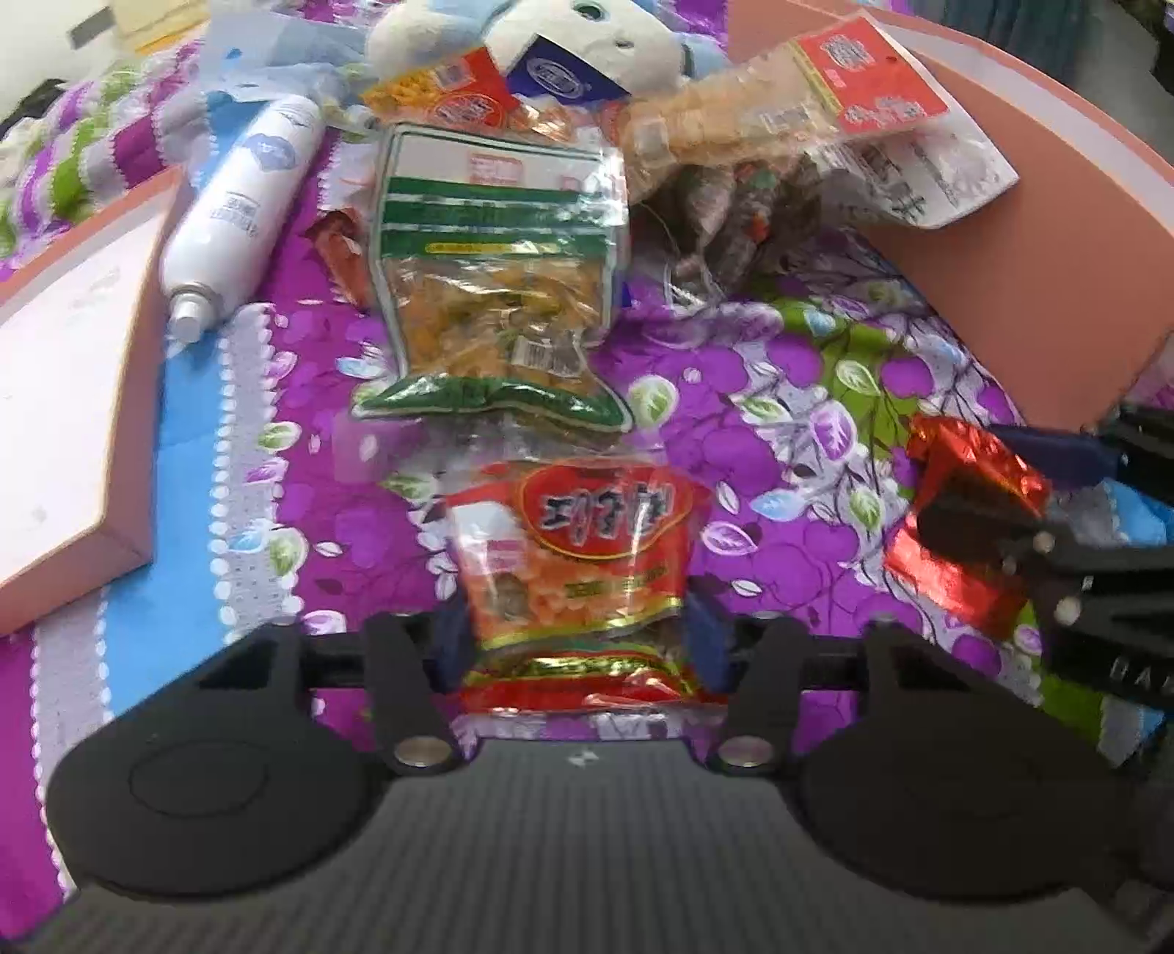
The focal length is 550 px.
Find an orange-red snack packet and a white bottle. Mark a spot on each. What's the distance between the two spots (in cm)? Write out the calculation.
Orange-red snack packet: at (572, 555), depth ~ 14.1 cm
White bottle: at (213, 266), depth ~ 20.5 cm
Difference in the image plane ~ 20.9 cm
Depth difference = 20.5 - 14.1 = 6.4 cm
Total distance = sqrt(difference in the image plane**2 + depth difference**2) = sqrt(20.9**2 + 6.4**2) = 21.9 cm
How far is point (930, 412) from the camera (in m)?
0.186
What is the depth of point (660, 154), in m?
0.206
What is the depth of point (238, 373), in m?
0.213
